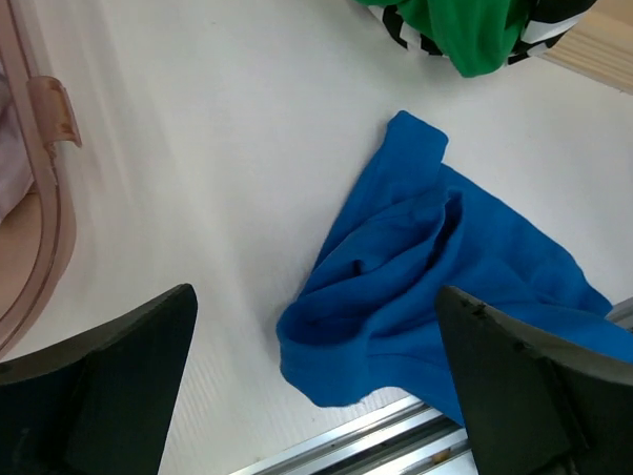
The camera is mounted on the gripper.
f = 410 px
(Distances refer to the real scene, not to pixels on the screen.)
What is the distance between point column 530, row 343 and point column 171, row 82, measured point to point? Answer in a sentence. The segment joining point column 530, row 343 and point column 171, row 82 has a length of 34.0 centimeters.
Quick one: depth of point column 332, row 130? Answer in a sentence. The distance from the camera to point column 332, row 130 is 35.4 centimeters.
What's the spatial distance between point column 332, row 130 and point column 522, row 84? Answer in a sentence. The distance separating point column 332, row 130 and point column 522, row 84 is roughly 19.3 centimeters.
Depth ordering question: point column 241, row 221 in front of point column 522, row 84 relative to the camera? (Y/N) Y.
